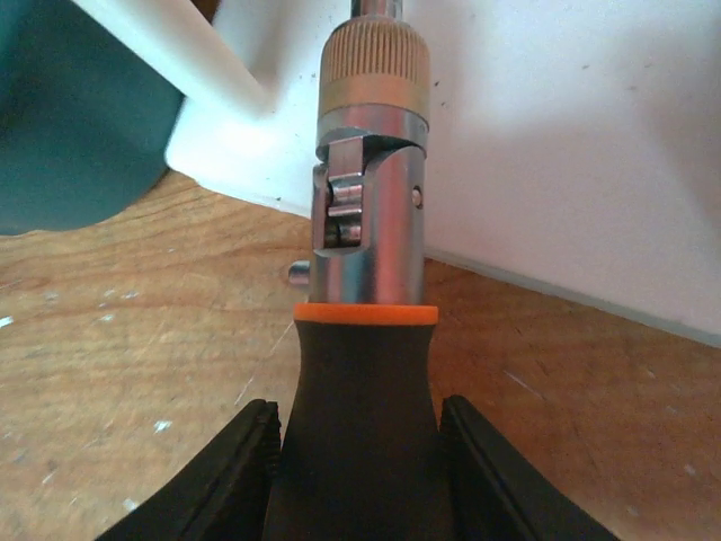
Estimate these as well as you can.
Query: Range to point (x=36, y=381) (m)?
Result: 0.136 metres
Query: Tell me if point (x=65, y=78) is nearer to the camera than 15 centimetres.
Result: Yes
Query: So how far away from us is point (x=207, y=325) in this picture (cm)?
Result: 12.6 centimetres
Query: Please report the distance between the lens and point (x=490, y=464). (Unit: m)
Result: 0.068 metres
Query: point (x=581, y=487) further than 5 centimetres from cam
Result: Yes
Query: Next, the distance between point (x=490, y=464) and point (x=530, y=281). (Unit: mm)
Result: 46 millimetres
